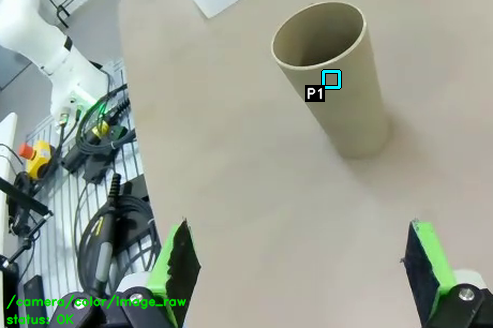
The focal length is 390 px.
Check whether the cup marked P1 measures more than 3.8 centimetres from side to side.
Yes.
